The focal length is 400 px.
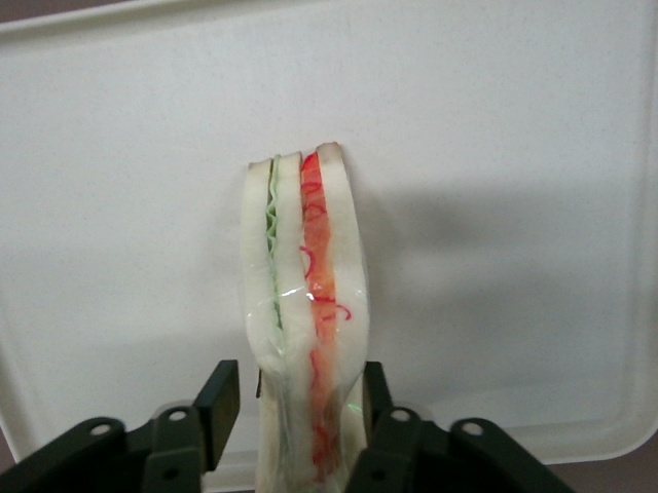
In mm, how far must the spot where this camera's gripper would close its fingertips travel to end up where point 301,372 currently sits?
20

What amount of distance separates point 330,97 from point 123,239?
0.13 meters

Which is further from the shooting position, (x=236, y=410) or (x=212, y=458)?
(x=236, y=410)

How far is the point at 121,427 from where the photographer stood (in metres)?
0.11

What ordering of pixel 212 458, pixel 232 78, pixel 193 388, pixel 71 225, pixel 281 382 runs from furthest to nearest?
pixel 193 388
pixel 71 225
pixel 232 78
pixel 281 382
pixel 212 458

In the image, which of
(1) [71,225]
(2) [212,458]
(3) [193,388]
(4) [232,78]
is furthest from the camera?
(3) [193,388]

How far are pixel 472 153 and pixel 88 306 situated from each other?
220mm

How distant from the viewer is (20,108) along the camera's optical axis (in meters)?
0.19

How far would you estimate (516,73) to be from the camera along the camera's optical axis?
18.2cm

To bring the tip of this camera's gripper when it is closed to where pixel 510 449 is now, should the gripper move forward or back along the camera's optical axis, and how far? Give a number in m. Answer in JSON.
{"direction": "back", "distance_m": 0.065}

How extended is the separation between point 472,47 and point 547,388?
18.6 centimetres

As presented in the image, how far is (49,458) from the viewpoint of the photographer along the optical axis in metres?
0.10

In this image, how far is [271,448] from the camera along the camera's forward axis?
0.494ft

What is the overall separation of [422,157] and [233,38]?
10.4 centimetres

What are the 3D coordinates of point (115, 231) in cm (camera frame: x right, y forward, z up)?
(-11.4, 21.0, 1.1)

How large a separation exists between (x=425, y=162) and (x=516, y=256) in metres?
0.07

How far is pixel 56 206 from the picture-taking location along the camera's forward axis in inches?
8.15

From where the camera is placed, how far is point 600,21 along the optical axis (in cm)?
17.5

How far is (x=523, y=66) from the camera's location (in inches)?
7.13

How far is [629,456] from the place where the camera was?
235mm

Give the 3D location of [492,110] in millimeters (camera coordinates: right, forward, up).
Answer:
(76, 186, 67)

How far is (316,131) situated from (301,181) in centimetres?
2.9

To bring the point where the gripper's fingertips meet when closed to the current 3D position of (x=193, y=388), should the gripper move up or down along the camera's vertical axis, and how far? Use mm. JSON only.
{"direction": "down", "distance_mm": 28}

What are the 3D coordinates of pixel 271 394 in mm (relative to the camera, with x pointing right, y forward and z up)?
(-23, 152, -55)

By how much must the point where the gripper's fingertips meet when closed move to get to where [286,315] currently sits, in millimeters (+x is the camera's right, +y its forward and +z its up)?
(-5, -15, 29)

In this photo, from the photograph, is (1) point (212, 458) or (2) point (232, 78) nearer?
(1) point (212, 458)

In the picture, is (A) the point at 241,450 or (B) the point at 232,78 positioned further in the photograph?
(A) the point at 241,450
